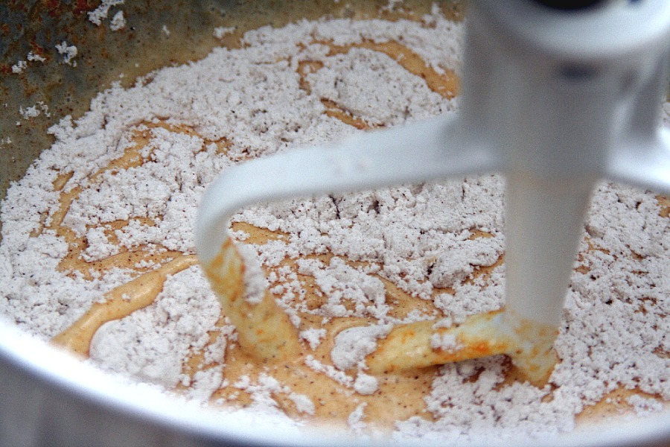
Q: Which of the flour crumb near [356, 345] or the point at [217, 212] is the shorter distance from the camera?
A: The point at [217, 212] is in front.
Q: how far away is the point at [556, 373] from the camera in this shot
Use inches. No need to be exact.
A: 13 inches, roughly.
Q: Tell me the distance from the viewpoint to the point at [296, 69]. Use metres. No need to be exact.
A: I'd say 0.43 metres.
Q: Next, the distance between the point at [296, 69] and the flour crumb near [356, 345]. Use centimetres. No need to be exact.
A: About 13 centimetres, straight-line.
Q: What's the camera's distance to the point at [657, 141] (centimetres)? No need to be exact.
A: Approximately 27 centimetres.
